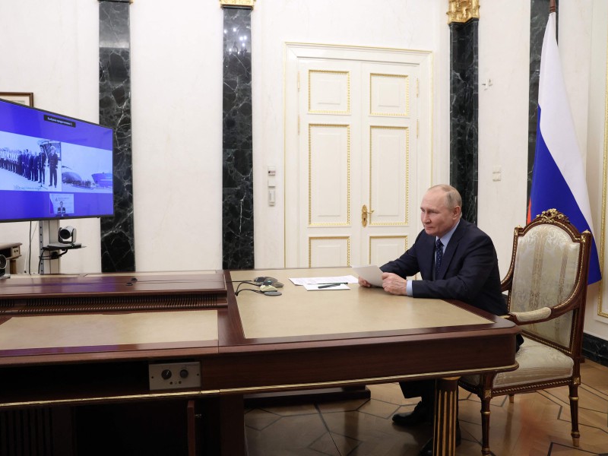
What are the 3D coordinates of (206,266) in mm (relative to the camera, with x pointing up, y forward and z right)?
(-395, 4713, -1005)

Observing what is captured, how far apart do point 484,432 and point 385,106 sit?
12.1 ft

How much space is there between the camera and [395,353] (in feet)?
4.31

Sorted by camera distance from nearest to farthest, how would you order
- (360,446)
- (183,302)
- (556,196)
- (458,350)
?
(458,350)
(183,302)
(360,446)
(556,196)

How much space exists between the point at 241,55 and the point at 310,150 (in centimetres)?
117

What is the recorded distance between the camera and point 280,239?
4.84 metres

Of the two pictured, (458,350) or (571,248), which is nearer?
(458,350)

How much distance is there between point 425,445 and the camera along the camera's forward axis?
6.84 feet

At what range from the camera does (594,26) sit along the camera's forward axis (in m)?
3.33

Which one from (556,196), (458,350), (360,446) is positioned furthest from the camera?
(556,196)

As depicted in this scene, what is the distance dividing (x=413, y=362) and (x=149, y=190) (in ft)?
12.5

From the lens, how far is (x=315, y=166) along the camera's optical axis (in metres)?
4.87

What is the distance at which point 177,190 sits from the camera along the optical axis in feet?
15.1

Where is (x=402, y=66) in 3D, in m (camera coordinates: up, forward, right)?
(1.75, 5.00, 1.07)

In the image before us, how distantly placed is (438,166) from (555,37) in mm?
1828

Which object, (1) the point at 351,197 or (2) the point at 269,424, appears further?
(1) the point at 351,197

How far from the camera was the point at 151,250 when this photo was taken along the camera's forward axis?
461cm

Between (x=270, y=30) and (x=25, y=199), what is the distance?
3.36 m

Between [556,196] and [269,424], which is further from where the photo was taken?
[556,196]

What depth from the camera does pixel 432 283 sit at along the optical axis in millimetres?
1934

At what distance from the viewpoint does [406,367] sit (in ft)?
4.33

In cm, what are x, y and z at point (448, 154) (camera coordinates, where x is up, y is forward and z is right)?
(81, 512, 161)

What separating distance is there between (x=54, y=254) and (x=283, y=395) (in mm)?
1488
